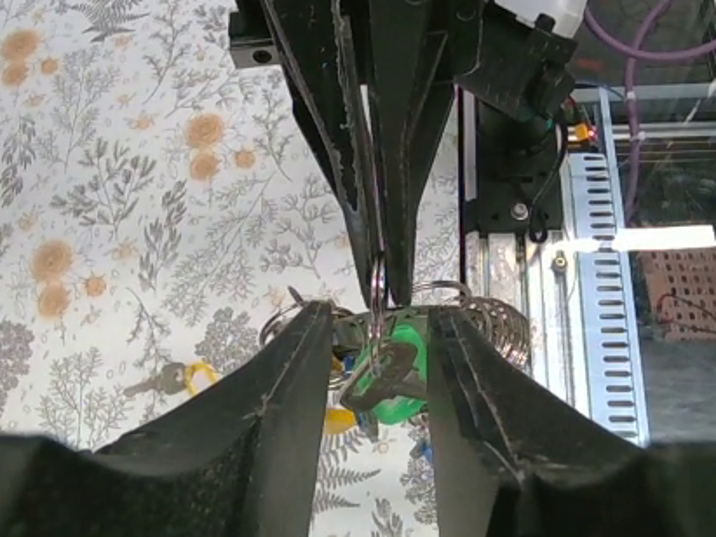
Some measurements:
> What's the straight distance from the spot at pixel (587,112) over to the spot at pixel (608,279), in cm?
Approx. 16.2 centimeters.
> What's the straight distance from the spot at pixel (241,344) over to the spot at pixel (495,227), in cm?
Approx. 22.9 centimeters.
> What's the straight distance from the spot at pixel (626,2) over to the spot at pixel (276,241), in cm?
Approx. 41.2 centimeters.
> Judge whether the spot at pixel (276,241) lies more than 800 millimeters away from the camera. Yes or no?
No.
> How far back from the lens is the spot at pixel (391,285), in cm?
Approx. 17.5 centimeters.
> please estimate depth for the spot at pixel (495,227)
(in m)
Approx. 0.554 meters.
